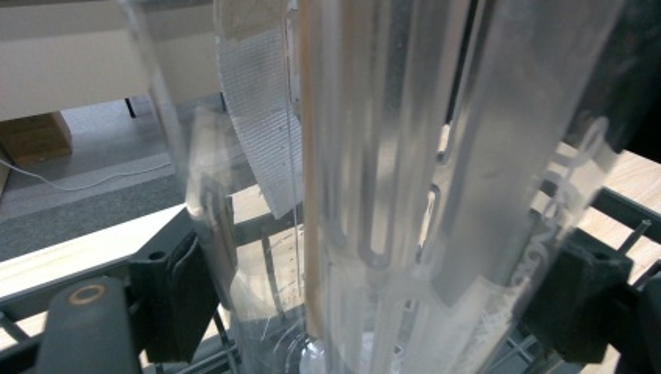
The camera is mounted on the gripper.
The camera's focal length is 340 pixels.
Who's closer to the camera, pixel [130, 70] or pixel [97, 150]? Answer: Comparing pixel [130, 70] with pixel [97, 150], the nearer to the camera is pixel [130, 70].
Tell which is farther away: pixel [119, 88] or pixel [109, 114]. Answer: Of pixel [119, 88] and pixel [109, 114], the more remote from the camera is pixel [109, 114].
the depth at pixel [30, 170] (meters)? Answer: Along the camera's viewing axis, pixel [30, 170] is 1.45m out.
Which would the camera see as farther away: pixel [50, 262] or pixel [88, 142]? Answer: For pixel [50, 262] versus pixel [88, 142], the deeper object is pixel [88, 142].
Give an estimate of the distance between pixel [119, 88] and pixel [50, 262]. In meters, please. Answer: In the real scene, pixel [119, 88] and pixel [50, 262] are separated by 1.27m, point to point.
